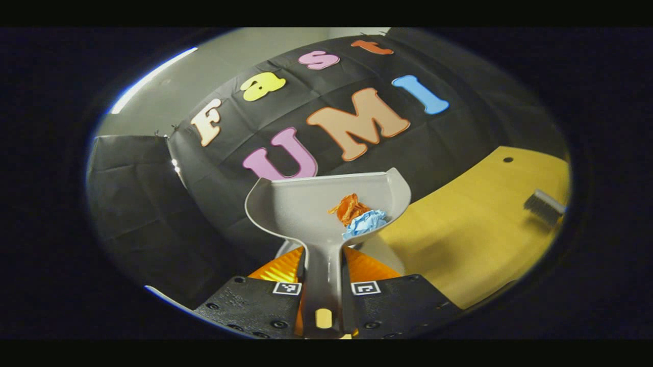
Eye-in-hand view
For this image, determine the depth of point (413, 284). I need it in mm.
Roughly 61 millimetres.
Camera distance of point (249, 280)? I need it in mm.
Roughly 68 millimetres.
